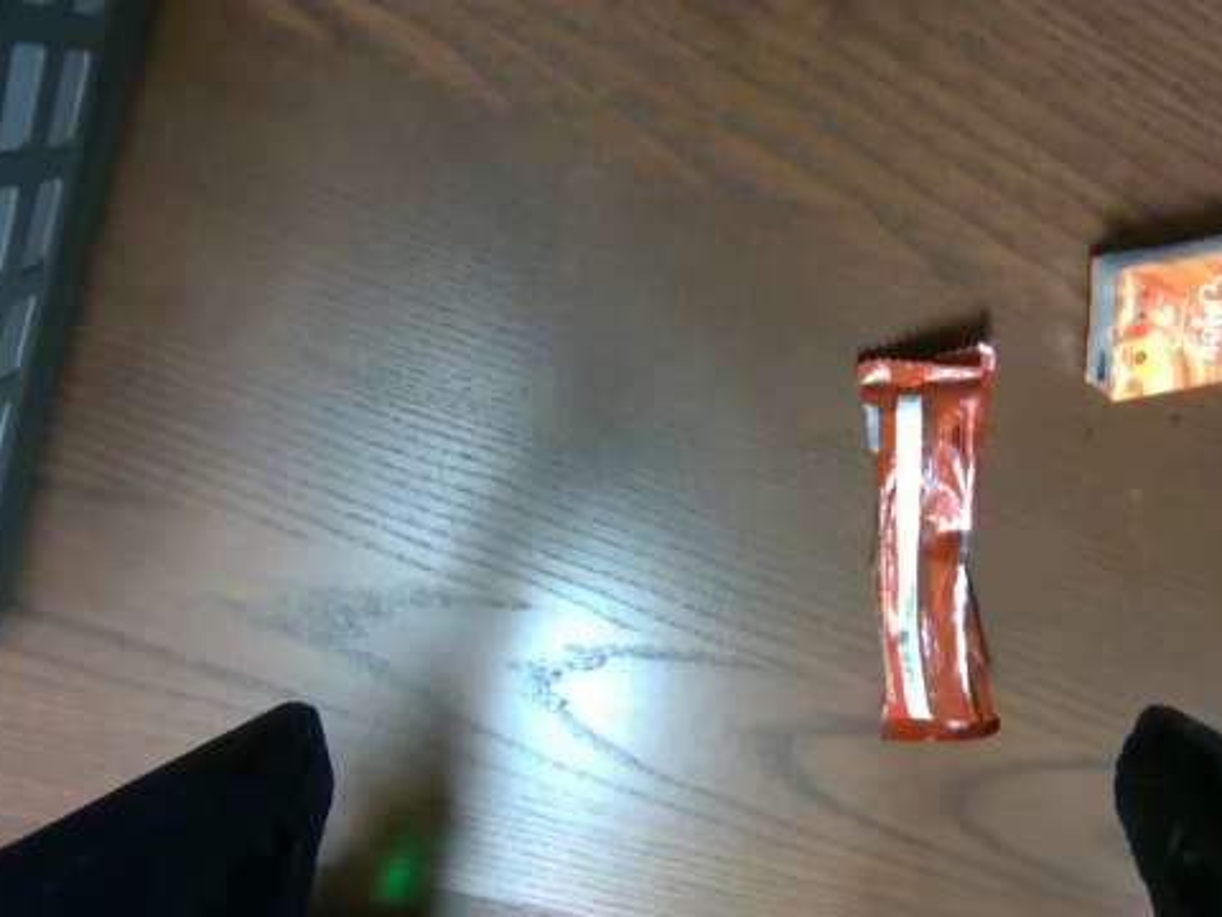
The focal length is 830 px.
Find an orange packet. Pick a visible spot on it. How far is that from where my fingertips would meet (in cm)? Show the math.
Where the fingertips would meet: at (713, 753), depth ≈ 9.5 cm
Orange packet: at (1200, 301), depth ≈ 29.6 cm
Ahead = object depth - fingertip depth = 29.6 - 9.5 = 20.1 cm
Right of the fingertips ≈ 17.4 cm
Down from the fingertips ≈ -9.1 cm
Straight-line distance = √(ahead² + right² + down²) = √(20.1² + 17.4² + (-9.1)²) = 28.1 cm
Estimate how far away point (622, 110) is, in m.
0.285
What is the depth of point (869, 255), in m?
0.310
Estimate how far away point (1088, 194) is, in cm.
31.1
